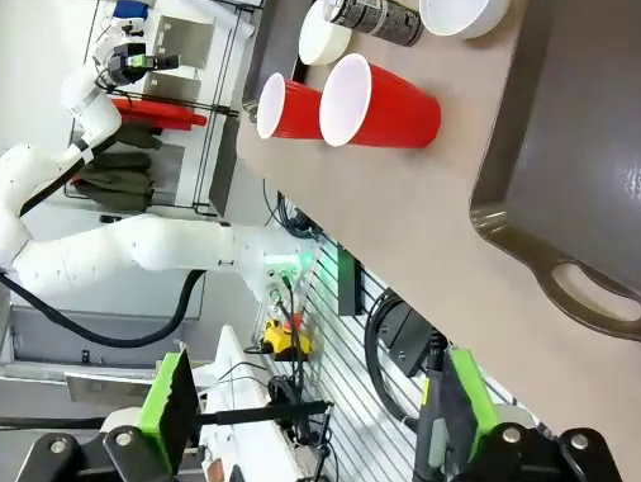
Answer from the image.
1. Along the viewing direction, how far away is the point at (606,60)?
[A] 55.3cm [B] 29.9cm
B
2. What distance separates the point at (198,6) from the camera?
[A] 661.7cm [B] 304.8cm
B
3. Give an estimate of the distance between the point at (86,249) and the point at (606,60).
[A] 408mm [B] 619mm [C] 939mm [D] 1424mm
C
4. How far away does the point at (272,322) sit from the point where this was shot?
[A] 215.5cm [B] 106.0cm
B
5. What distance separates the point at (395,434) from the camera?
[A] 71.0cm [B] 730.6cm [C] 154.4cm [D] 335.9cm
A
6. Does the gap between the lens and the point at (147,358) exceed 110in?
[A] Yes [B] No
A
